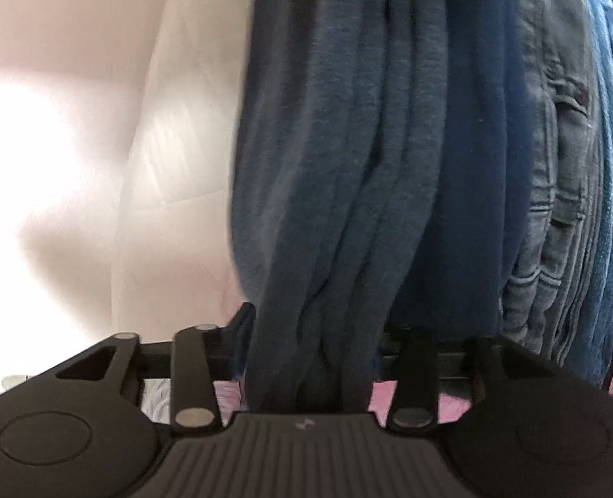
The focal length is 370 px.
(1) In this image, which is closer: the point at column 504, row 348 or the point at column 144, row 179? Reply in plain English.
Solution: The point at column 504, row 348.
(2) Let me know the depth of the point at column 466, row 42. No need to be exact. Reply in plain English.
Solution: Estimated at 9cm.
(3) Let me know whether the point at column 153, row 368 is farther from the camera than 20cm.
Solution: no
(4) Work out how far the point at column 504, row 348 is from the point at column 480, row 34. No need to be exact. Reply in plain English.
Solution: Straight line: 9cm.
(5) I'd like the distance from the camera to the point at column 313, row 291. No need to be exact. Reply in plain English.
Solution: 9cm.
